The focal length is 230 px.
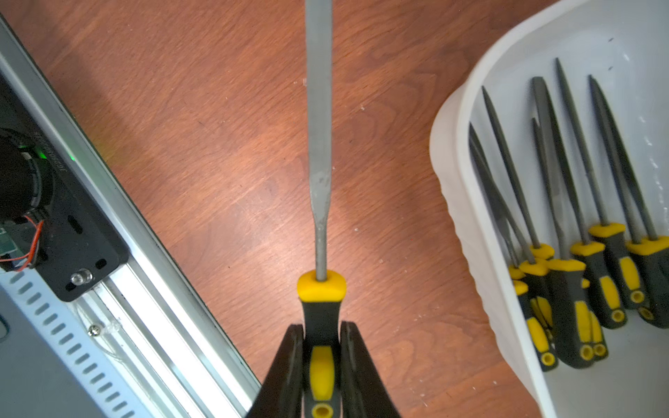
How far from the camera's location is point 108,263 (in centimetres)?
19.0

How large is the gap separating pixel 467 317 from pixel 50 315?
14.25 inches

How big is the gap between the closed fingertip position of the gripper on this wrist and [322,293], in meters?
0.031

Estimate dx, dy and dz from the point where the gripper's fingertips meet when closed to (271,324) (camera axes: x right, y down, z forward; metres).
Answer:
(-0.047, 0.045, 0.108)

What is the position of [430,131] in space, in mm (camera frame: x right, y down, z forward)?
(77, -52, 173)

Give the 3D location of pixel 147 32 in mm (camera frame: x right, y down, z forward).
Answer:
(-128, -117, 168)

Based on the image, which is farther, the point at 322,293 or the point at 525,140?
the point at 525,140

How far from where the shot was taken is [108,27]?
0.552 ft

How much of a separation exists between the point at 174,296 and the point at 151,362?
64mm

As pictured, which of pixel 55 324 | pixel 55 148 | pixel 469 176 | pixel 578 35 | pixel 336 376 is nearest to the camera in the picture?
pixel 336 376

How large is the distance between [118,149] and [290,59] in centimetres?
14.8

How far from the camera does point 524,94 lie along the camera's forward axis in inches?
6.48

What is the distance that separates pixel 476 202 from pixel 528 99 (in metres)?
0.112

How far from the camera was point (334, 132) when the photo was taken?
0.175m

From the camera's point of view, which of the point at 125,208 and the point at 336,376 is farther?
the point at 125,208

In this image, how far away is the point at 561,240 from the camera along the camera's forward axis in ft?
0.578

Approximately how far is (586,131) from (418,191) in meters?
0.123

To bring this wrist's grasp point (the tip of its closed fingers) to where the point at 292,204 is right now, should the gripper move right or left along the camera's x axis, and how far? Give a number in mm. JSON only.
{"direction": "left", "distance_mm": 27}

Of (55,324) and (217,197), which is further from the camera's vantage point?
(55,324)

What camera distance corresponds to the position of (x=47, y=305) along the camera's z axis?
0.205 metres

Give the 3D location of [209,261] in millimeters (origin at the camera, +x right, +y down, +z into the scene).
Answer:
(-96, 43, 196)

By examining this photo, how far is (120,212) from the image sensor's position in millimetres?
191

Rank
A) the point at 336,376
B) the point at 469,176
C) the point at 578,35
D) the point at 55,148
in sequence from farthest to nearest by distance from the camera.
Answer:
1. the point at 55,148
2. the point at 578,35
3. the point at 469,176
4. the point at 336,376

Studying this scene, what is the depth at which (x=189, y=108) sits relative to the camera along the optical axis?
176mm

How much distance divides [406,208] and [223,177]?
0.474ft

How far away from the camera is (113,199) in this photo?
0.190 m

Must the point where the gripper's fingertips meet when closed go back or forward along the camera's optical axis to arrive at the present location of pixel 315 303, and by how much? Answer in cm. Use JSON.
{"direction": "back", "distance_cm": 2.0}
